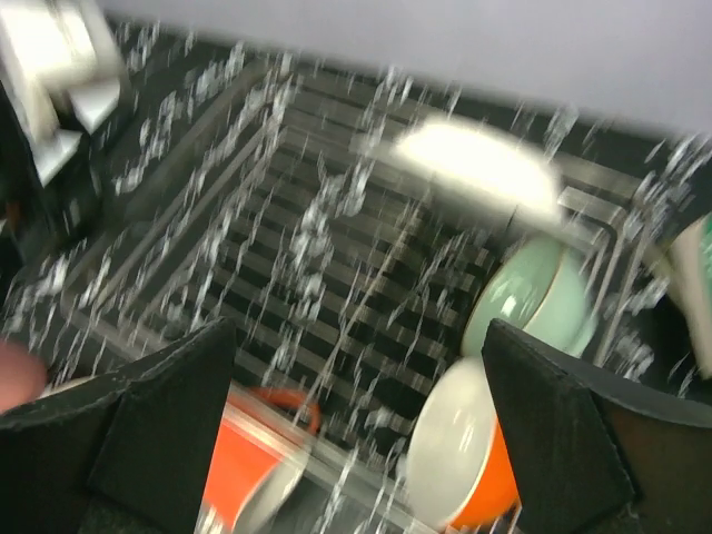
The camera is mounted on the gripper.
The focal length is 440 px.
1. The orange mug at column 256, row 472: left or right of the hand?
left
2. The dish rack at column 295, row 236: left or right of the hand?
left
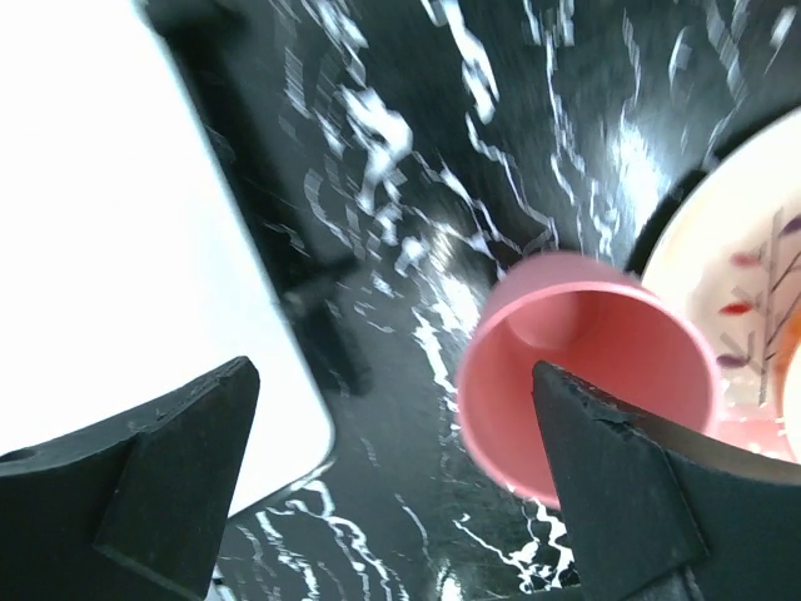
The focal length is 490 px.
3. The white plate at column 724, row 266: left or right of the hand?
right
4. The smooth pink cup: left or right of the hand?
right
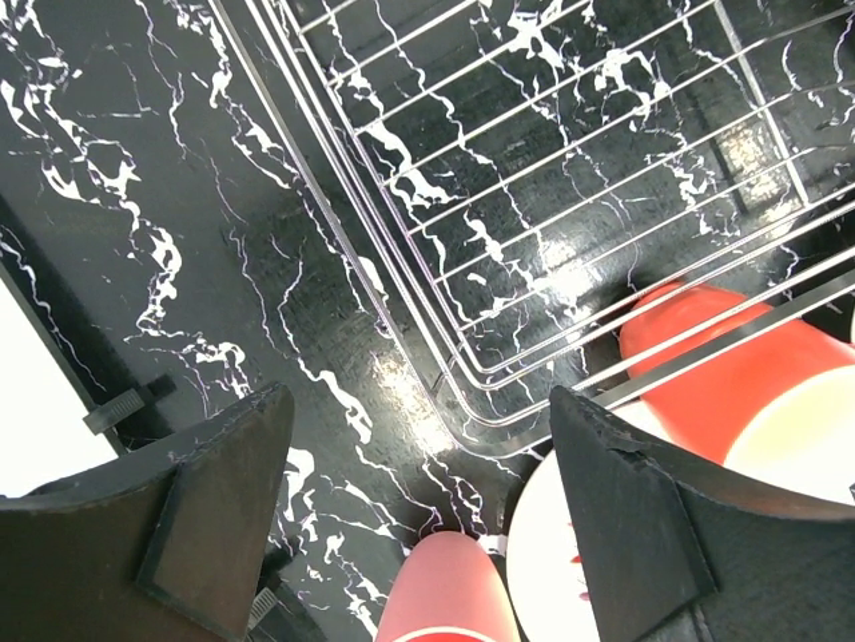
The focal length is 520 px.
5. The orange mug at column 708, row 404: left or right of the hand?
right
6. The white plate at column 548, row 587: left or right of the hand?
right
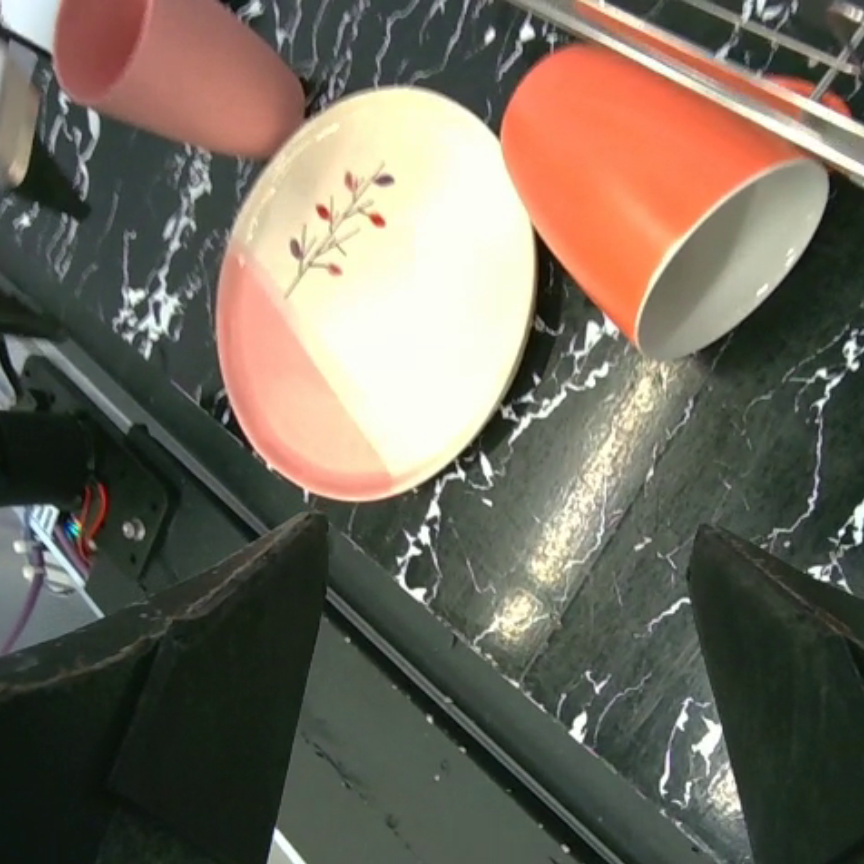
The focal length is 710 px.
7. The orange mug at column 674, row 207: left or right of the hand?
right
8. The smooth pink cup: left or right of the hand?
left
